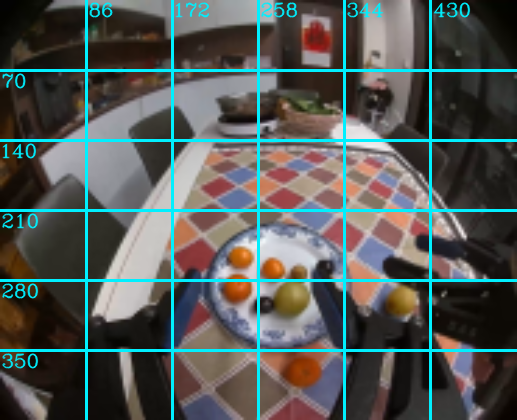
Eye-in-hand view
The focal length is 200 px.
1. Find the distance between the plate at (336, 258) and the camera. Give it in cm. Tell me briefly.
Depth: 30.4 cm.
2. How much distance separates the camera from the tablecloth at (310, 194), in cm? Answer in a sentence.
Its depth is about 44.9 cm.
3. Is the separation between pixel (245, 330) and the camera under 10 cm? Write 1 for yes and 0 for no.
0
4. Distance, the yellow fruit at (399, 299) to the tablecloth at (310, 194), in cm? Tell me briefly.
About 30.4 cm, straight-line.
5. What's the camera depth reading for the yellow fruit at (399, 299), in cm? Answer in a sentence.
It's 21.1 cm away.
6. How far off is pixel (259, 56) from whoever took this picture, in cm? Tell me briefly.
150.4 cm, roughly.
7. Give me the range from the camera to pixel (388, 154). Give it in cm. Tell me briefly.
Close to 63.6 cm.
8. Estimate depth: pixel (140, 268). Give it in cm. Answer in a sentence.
Its depth is about 31.3 cm.
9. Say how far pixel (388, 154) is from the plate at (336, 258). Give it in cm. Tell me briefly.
Around 61.0 cm, point to point.
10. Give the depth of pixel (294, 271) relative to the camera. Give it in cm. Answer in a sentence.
I'd say 27.9 cm.
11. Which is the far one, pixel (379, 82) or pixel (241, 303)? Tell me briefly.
Pixel (379, 82), by depth.
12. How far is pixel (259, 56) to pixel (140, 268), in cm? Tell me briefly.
Somewhere around 212.0 cm.
